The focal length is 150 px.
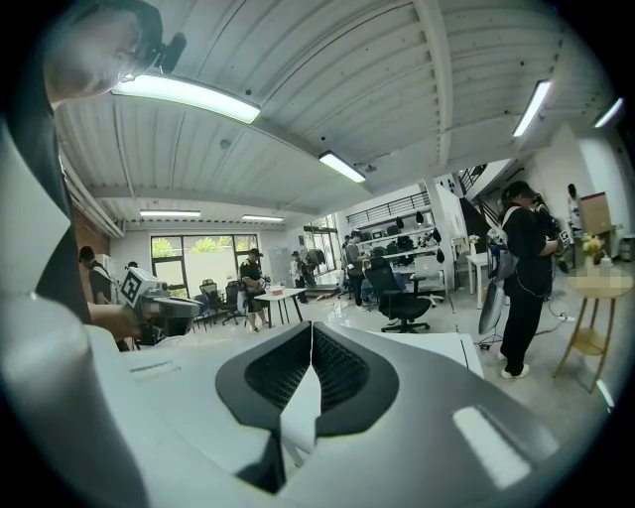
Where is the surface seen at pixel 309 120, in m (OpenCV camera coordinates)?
(-0.057, -1.556, 1.488)

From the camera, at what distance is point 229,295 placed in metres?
3.75

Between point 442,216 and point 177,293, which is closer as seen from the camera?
point 442,216

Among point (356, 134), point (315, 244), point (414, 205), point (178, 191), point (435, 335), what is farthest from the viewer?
point (414, 205)

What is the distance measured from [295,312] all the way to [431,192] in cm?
419.0

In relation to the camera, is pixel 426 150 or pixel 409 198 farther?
pixel 409 198

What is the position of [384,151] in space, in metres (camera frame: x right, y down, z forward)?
(1.252, -1.743, 2.250)

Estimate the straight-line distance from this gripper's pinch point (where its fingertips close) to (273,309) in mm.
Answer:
4181

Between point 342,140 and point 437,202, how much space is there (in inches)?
97.52

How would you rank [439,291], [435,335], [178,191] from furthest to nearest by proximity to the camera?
[439,291], [178,191], [435,335]

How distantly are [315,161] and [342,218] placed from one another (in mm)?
3717

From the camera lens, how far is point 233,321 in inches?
132.42

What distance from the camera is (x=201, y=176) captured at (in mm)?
1997

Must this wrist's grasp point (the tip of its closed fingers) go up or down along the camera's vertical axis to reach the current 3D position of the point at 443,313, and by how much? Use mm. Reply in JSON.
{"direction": "down", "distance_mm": 946}

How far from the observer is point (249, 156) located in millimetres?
1914

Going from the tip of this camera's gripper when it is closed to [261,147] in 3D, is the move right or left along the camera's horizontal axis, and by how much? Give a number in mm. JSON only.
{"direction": "left", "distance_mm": 720}

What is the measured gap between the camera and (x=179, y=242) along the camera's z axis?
368.5 cm

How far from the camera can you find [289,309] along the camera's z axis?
369.4cm

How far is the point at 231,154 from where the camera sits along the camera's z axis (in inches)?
69.35

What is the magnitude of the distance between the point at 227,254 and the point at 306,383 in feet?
17.07

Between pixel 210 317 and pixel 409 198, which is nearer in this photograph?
pixel 210 317

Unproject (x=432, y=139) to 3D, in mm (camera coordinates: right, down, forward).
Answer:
(2022, -1885, 1828)

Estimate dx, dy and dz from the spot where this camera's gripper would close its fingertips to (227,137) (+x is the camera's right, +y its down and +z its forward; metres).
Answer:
(-1.051, -1.432, 1.340)

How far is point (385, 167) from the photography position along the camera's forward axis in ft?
9.05

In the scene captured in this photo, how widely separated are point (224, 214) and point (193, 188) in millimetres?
1766

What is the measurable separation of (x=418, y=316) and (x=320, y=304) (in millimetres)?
2756

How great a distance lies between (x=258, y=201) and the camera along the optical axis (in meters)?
3.38
